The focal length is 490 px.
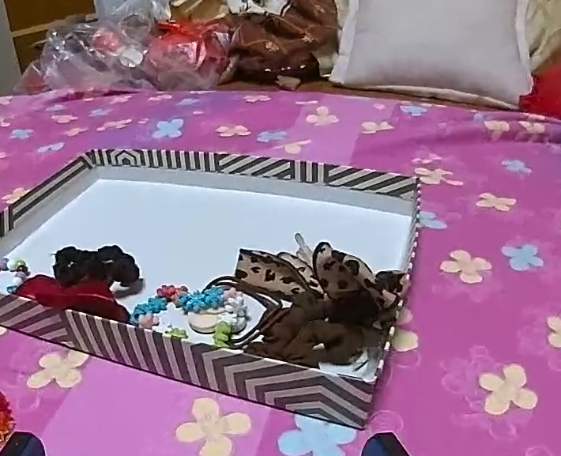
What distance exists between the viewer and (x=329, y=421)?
9.09 inches

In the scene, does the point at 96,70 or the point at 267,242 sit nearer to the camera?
the point at 267,242

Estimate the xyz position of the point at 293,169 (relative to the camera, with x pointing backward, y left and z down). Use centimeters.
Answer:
(-41.8, -1.2, -5.0)

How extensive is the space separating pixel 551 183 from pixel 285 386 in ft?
1.367

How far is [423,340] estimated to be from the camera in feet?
0.923

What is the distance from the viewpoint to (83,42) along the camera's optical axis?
36.72 inches

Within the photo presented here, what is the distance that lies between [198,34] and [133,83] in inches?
7.21

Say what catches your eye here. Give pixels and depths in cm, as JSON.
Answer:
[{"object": "striped box", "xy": [177, 363], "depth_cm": 24.3}]

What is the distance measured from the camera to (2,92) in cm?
142.3

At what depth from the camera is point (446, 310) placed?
30.5cm

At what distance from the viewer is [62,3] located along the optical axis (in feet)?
4.004

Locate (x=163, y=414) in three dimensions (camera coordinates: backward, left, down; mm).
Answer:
(-235, 59, 97)

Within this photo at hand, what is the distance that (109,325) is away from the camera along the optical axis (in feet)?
0.799

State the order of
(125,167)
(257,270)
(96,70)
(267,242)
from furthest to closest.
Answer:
(96,70), (125,167), (267,242), (257,270)

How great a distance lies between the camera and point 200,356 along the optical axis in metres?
0.232

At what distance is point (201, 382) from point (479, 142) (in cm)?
46.3

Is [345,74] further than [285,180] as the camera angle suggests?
Yes

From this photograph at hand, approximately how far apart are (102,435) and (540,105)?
84.5cm
